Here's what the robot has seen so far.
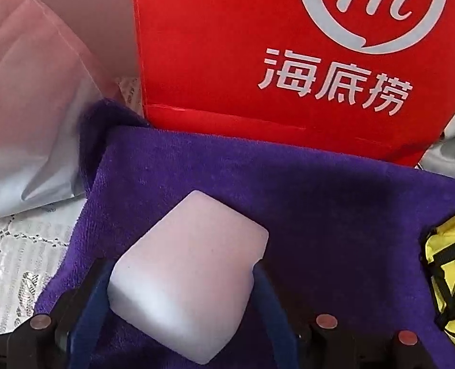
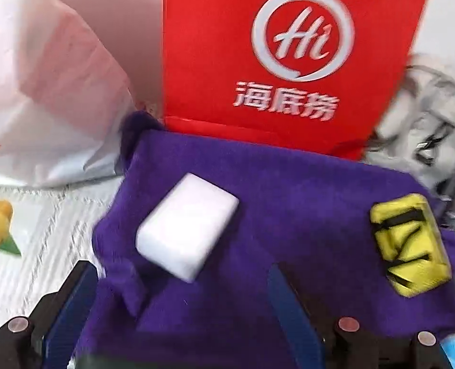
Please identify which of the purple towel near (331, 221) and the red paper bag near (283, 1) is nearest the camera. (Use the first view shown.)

Pretty sure it's the red paper bag.

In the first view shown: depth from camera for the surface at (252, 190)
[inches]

Roughly 7 in.

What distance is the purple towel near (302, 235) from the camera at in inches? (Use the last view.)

It's about 11 in away.

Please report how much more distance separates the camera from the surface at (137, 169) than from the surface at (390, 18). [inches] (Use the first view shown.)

2 in, approximately.

